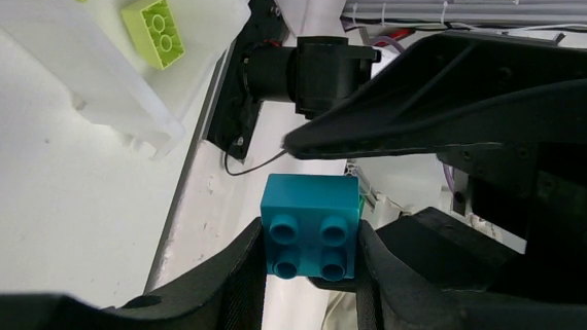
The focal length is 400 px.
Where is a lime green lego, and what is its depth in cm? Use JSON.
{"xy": [147, 19], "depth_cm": 30.4}
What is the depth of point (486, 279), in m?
0.15
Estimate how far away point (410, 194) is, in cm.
225.2
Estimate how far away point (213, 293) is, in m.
0.08
